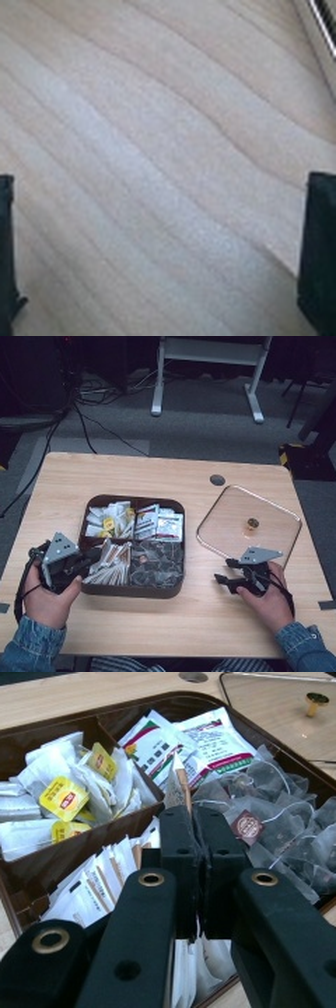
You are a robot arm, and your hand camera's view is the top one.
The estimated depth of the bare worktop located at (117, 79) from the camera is 0.133 m.
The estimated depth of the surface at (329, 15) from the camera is 0.147 m.
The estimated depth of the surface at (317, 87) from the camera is 0.136 m.
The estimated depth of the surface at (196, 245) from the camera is 0.113 m.
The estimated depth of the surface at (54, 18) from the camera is 0.142 m.
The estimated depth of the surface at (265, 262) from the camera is 0.113 m.
